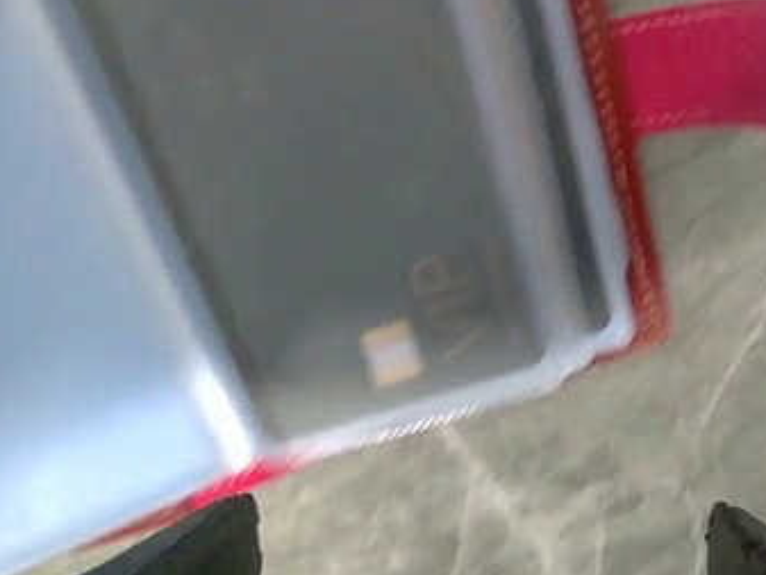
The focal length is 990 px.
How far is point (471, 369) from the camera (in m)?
0.180
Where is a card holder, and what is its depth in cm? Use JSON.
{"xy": [123, 196], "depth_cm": 15.6}
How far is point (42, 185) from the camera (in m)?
0.153
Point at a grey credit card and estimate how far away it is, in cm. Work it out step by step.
Pixel: (264, 12)
Edge pixels: (171, 209), (472, 80)
Span in pixels = sqrt((472 - 171)^2 + (209 - 80)^2) = 327 px
True span: about 5.3 cm
Depth = focal length * true span / span in pixels = 990 * 5.3 / 327 = 16.0 cm
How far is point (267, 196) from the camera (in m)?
0.160
